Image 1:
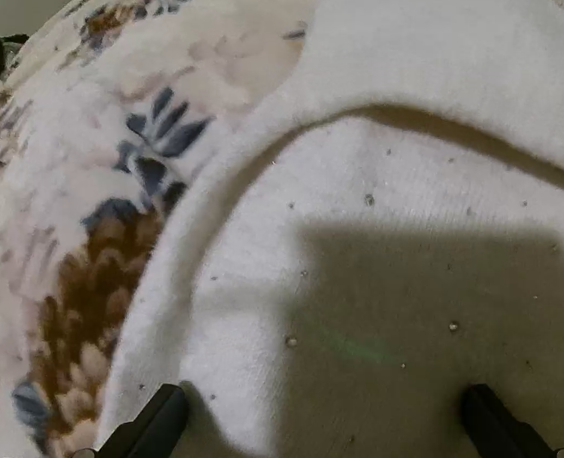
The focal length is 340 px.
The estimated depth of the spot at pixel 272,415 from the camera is 94mm.
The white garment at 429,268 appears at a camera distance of 103mm.
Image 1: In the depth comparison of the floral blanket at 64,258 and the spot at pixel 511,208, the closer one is the spot at pixel 511,208.
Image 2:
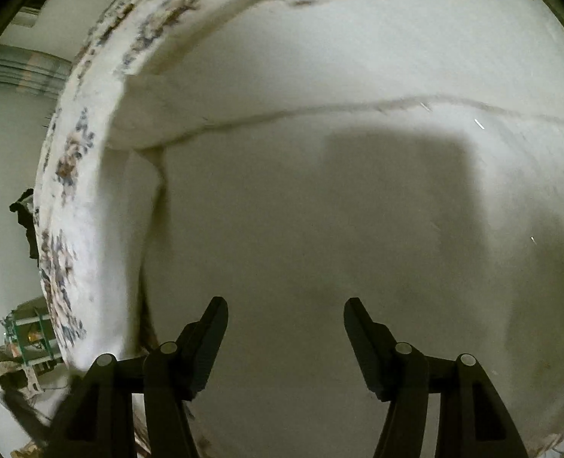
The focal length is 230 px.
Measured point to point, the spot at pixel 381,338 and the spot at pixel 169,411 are 73mm apart.
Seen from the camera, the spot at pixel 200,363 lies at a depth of 69mm.
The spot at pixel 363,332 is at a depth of 79mm.
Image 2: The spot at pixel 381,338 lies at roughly 74mm from the camera.
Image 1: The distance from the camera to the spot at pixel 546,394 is 75mm.
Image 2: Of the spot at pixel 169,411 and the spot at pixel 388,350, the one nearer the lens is the spot at pixel 169,411.
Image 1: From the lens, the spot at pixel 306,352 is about 101mm away.
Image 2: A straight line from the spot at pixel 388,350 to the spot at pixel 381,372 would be 9mm long.
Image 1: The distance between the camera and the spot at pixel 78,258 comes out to 147mm.
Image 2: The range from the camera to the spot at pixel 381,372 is 61mm.
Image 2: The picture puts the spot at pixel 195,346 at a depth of 72mm.
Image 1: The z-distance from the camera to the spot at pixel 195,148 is 152mm.
